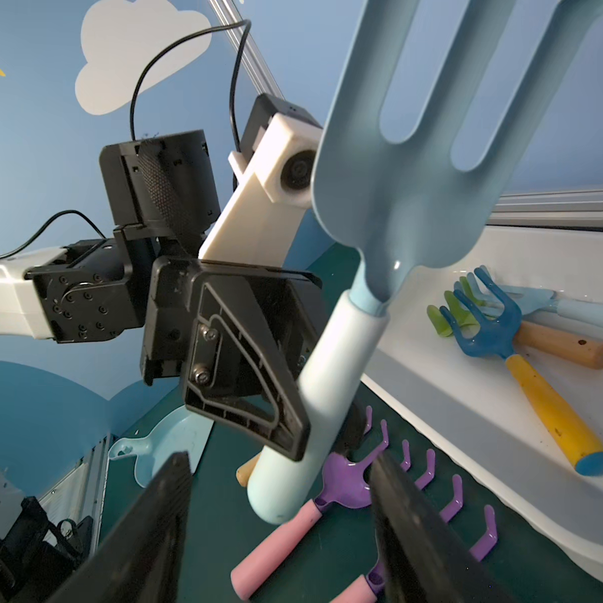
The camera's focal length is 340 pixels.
How close are the fingertips to the bare wooden handle at (568, 346), distance-wise?
Approx. 14.0 inches.
What's the left-right separation from the fingertips to the pink handle at (249, 574)?
Left: 0.8 inches.
Along the direction of approach, how far does the pink handle at (249, 574) lie ahead of the tips?
Approx. 4.4 inches.
My hand camera: how far up or down to the pink handle at (249, 574) from my aim?
Down: 11.1 inches.
